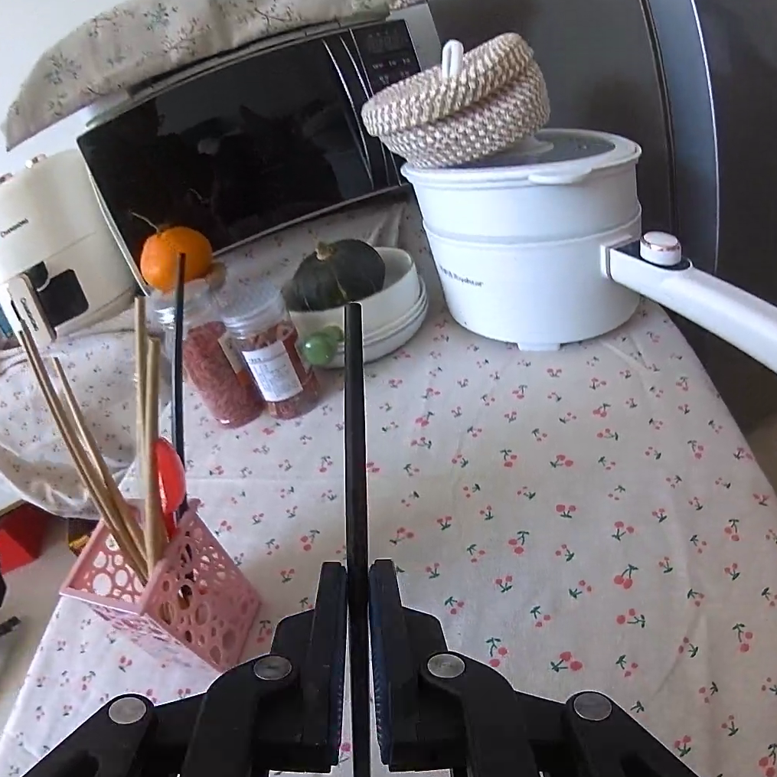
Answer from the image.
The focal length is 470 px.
In this shot, the vertical image direction of the black microwave at pixel column 235, row 146 with respect to the dark squash at pixel column 346, row 270 is up.
For the black microwave at pixel column 235, row 146 to be centred across the width of the image, it must move to the right.
